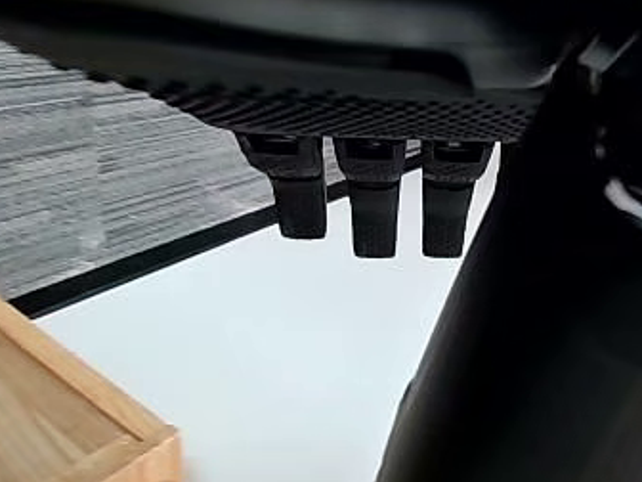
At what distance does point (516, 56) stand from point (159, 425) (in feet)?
1.71

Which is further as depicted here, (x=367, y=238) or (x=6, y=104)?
(x=6, y=104)

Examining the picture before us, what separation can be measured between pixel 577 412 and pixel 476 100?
44 millimetres

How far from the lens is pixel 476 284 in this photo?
0.08 metres

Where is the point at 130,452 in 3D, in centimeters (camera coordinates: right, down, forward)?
(-15.0, 17.1, 50.5)

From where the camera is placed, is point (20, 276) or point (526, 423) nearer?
point (526, 423)

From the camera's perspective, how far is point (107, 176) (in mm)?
885

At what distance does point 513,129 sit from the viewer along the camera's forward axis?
9.7 cm

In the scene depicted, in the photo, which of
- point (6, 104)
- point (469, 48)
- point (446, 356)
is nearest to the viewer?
point (469, 48)

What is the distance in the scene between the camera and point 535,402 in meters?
0.07

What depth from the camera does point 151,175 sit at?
3.066 feet

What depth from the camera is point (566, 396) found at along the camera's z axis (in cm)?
6.8

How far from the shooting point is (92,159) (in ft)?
2.82

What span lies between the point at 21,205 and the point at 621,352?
0.86m

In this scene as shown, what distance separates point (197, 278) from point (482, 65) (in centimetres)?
87.9

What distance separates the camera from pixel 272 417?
69.5cm

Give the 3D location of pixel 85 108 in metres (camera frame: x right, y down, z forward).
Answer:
(-0.296, -0.171, 0.823)

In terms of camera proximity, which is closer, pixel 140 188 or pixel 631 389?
pixel 631 389

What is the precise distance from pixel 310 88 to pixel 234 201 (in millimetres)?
1012

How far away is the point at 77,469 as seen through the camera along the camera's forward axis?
0.49m

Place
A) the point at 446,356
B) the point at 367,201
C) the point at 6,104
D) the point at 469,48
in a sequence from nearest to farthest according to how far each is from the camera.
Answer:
the point at 469,48
the point at 446,356
the point at 367,201
the point at 6,104

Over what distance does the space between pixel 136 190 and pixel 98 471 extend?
51.4cm

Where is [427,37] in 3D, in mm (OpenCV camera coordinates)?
(11, -20, 57)
